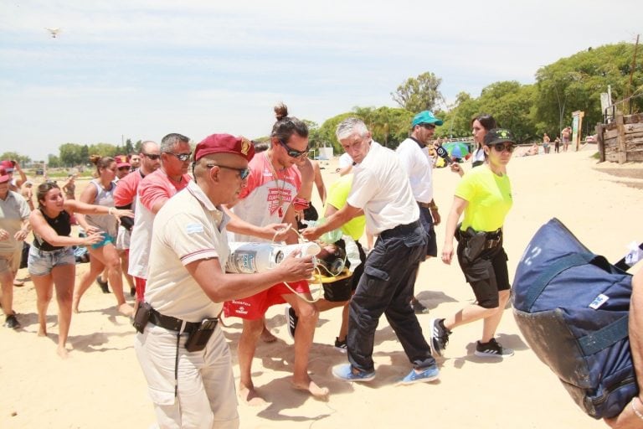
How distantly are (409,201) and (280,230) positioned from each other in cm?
117

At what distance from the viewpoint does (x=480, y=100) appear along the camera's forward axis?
203 feet

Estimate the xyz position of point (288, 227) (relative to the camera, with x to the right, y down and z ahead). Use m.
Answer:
(-0.25, 0.10, 3.65)

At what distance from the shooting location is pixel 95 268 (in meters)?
6.68

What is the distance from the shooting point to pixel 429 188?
5957 mm

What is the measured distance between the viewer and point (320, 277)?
9.39 ft

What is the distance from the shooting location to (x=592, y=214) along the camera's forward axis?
10.3 metres

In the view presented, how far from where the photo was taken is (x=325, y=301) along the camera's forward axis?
5.05m

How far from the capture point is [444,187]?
62.1 ft

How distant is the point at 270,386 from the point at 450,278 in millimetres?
4010

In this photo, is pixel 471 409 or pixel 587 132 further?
pixel 587 132

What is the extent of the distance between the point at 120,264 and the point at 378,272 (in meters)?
4.48

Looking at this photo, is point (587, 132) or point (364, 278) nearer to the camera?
point (364, 278)

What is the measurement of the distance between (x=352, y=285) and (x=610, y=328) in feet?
10.8

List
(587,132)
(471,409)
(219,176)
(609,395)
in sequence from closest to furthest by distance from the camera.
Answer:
(609,395) → (219,176) → (471,409) → (587,132)

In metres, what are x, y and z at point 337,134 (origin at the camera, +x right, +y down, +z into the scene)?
(0.15, -0.71, 4.29)

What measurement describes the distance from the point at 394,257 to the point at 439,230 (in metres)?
8.08

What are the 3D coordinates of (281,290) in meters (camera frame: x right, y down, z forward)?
(-0.33, 0.63, 3.99)

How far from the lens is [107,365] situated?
521cm

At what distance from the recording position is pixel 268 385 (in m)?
4.39

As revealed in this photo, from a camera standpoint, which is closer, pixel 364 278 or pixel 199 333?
pixel 199 333

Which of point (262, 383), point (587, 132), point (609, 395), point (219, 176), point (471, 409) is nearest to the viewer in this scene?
point (609, 395)

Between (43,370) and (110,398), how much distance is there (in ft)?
4.12
